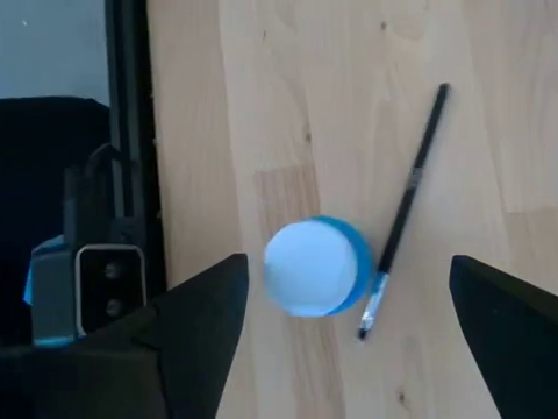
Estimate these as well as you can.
Is the claim 'the pale cap seen at (319, 267) is nearer the camera than the thin dark-handled paintbrush seen at (405, 210)' true?
(1) yes
(2) no
Answer: 1
In a mirrored copy of this image, which would be further right, the pale cap seen at (319, 267) or the thin dark-handled paintbrush seen at (405, 210)?
(1) the thin dark-handled paintbrush
(2) the pale cap
Answer: 2
To carry something from the thin dark-handled paintbrush seen at (405, 210) over to the pale cap seen at (319, 267), which direction in the camera image does the arm travel, right or left?
(1) left
(2) right
Answer: 1
